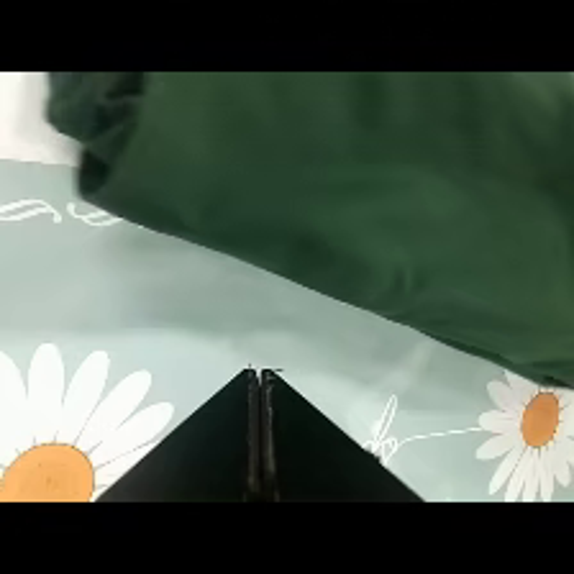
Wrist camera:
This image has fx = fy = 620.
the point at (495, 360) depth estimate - 374 millimetres
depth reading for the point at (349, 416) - 327 millimetres
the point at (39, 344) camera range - 248 millimetres
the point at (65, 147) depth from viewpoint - 246 millimetres
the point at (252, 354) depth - 295 millimetres
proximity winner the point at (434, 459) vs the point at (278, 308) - the point at (278, 308)
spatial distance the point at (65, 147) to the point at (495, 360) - 272 millimetres
